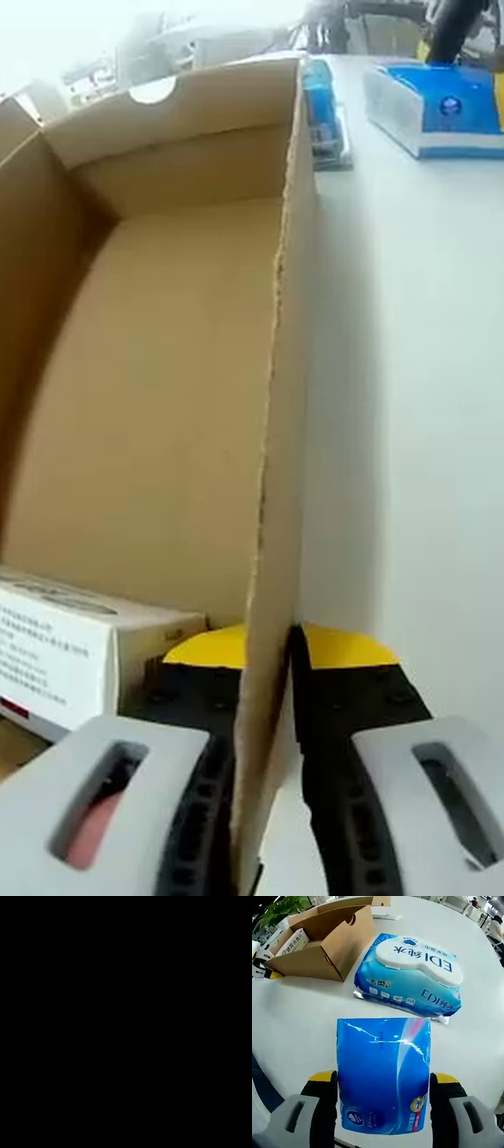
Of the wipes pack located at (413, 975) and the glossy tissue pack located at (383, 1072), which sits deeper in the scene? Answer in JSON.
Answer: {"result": "wipes pack"}
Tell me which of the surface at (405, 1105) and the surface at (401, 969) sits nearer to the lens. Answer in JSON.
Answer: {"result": "surface at (405, 1105)"}
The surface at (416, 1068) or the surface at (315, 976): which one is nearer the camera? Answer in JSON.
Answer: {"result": "surface at (416, 1068)"}
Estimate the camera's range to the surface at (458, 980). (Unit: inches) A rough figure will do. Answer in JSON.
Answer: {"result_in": 4}
